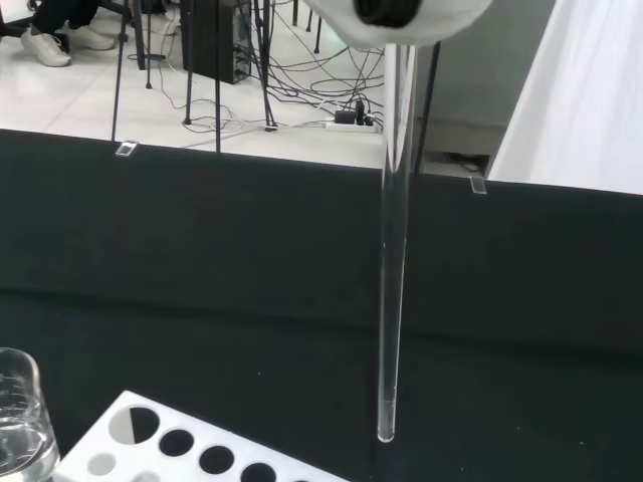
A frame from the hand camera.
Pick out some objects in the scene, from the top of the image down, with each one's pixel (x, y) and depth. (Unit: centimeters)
1. white sneaker: [162, 24]; 316.7 cm
2. white sneaker: [86, 37]; 315.8 cm
3. white sneaker: [46, 47]; 296.5 cm
4. black computer tower: [235, 61]; 297.3 cm
5. white curtain: [577, 121]; 145.6 cm
6. white power strip: [330, 126]; 268.4 cm
7. clear glass beaker: [29, 452]; 41.4 cm

